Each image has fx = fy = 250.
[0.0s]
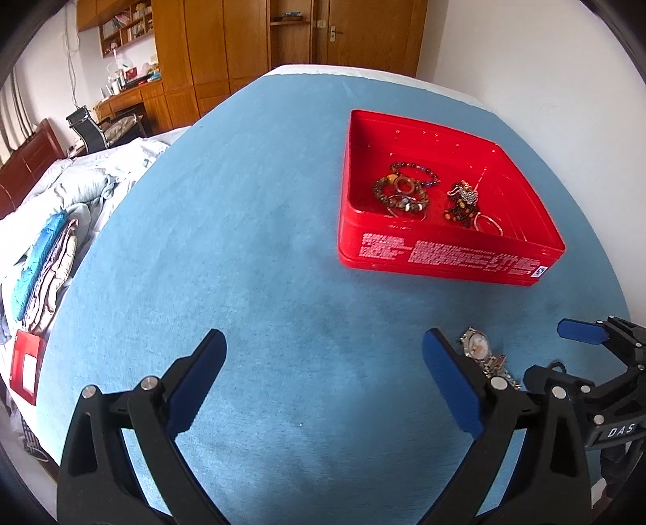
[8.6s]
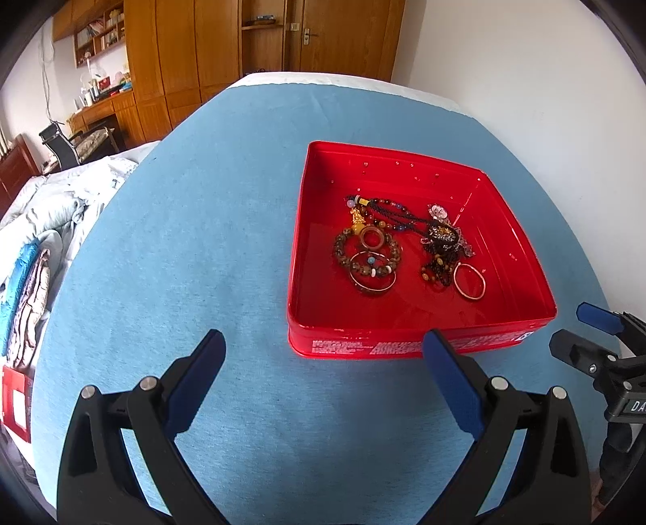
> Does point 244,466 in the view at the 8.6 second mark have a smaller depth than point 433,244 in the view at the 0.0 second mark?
yes
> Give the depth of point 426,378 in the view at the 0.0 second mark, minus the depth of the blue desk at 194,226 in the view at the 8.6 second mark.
-9.8 cm
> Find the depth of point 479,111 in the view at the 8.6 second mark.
76.1 cm
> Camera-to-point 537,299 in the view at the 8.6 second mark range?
18.5 cm
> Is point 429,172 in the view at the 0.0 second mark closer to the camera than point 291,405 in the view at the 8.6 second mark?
no
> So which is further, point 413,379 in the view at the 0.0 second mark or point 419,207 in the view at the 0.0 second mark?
point 419,207 in the view at the 0.0 second mark
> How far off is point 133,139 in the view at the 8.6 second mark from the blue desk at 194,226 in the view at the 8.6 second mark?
261.2 cm
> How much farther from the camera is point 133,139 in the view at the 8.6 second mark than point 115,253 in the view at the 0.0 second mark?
148.4 cm
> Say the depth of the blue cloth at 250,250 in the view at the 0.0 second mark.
22.8 cm
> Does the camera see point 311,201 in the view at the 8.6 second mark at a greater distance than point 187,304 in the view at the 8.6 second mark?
yes
